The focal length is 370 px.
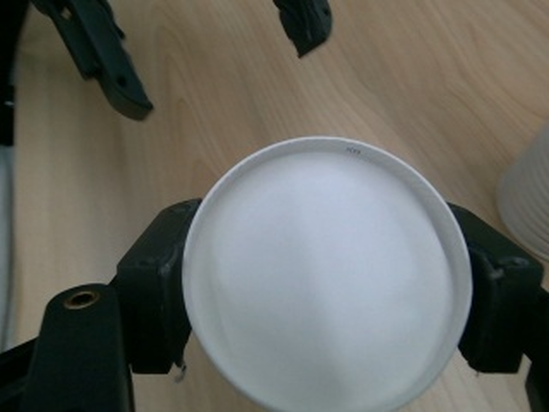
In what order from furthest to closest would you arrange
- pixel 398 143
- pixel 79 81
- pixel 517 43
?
pixel 79 81 → pixel 517 43 → pixel 398 143

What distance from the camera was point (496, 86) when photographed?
25.1 cm

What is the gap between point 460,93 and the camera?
252 millimetres

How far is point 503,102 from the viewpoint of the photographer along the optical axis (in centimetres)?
24.4

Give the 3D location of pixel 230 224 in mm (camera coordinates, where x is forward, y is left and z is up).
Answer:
(78, 9, -4)

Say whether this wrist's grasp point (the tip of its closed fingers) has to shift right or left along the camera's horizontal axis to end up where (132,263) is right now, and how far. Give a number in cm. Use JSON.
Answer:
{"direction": "left", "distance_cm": 3.7}

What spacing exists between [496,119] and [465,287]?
21.2 cm

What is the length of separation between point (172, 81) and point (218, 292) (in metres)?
0.250

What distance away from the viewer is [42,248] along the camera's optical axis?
236 millimetres

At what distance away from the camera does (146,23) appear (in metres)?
0.321

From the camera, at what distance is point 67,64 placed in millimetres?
308

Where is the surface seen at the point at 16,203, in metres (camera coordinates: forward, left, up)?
(0.253, 0.174, 0.002)

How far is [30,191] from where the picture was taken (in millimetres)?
256

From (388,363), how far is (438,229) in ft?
0.093

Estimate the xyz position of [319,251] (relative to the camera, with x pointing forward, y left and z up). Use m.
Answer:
(0.076, -0.009, -0.009)

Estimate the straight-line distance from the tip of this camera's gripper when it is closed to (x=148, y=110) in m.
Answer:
0.066

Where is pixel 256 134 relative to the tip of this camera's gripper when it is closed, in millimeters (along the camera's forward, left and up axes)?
(143, 23, 55)

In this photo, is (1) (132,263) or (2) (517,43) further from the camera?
(2) (517,43)

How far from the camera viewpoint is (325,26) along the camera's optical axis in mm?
157

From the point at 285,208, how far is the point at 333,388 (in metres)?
0.036

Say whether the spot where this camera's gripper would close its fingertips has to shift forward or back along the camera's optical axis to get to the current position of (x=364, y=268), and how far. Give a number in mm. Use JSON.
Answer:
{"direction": "back", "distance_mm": 37}

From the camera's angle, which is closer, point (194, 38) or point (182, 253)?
point (182, 253)

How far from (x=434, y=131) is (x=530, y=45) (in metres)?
0.107

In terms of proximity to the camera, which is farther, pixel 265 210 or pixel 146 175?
pixel 146 175

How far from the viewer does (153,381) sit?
0.635 ft

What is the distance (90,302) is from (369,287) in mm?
52

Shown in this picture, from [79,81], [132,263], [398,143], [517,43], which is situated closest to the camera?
[132,263]
